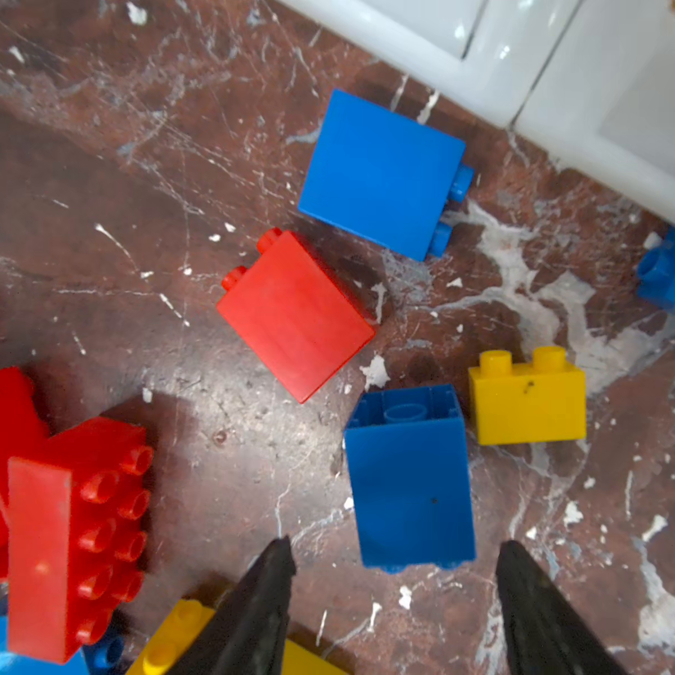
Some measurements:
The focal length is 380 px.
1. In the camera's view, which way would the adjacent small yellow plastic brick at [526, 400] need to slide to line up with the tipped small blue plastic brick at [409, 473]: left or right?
left
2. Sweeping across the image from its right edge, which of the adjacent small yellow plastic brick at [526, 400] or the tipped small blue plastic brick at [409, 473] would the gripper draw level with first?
the adjacent small yellow plastic brick
